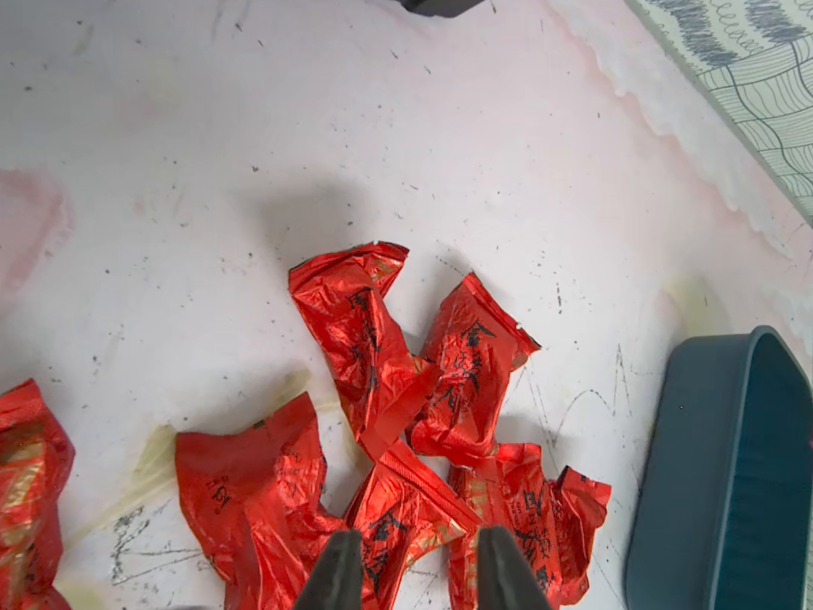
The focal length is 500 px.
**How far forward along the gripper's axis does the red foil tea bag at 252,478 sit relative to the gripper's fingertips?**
That'd be 6.7 centimetres.

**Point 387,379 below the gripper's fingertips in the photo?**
No.

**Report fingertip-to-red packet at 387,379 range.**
My estimate: 13.8 centimetres.

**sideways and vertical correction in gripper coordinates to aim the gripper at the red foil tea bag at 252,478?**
It's 6.0 centimetres left and 5.5 centimetres down in the gripper's frame.

